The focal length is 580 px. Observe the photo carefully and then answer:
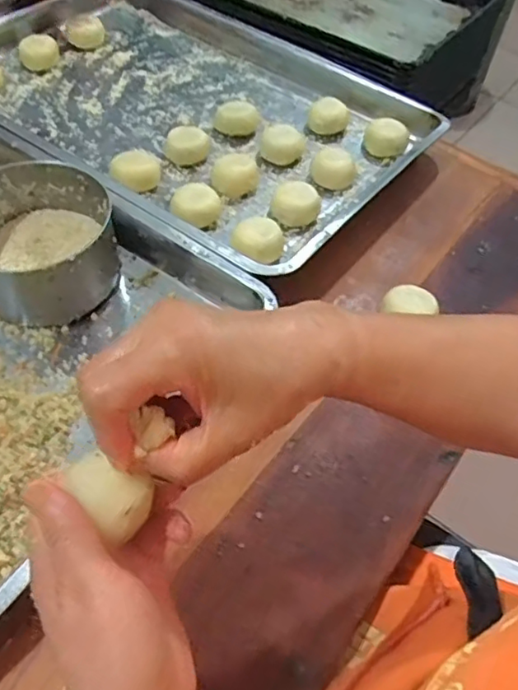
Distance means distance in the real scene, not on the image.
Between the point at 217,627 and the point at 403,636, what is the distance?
0.407 ft

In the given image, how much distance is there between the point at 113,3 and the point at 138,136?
32.0cm

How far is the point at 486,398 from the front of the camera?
0.332m

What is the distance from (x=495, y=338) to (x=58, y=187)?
1.379 feet

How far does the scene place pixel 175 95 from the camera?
78.9cm

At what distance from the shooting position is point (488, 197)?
72.5 cm

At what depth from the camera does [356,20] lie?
0.957 metres

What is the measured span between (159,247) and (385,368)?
311mm

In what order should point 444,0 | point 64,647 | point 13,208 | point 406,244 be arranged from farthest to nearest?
point 444,0
point 406,244
point 13,208
point 64,647

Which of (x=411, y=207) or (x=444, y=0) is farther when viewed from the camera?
(x=444, y=0)

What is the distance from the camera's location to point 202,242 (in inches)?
21.67

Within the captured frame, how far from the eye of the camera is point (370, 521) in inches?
18.15

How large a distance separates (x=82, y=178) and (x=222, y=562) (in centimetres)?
36.2

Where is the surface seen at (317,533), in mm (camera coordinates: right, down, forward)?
(45, 145, 452)

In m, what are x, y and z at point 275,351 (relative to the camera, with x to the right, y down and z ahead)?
(0.008, 0.003, 0.283)

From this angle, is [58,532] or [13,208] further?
[13,208]

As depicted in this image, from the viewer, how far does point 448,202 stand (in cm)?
71.5

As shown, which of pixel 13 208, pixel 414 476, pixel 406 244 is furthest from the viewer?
pixel 406 244

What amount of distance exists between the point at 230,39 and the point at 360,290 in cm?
47.7

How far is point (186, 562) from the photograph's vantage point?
0.421 metres

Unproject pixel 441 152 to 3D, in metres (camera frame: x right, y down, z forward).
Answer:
(0.236, -0.248, 0.768)

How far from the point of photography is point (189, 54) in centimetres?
85.2

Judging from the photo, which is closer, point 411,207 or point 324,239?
point 324,239
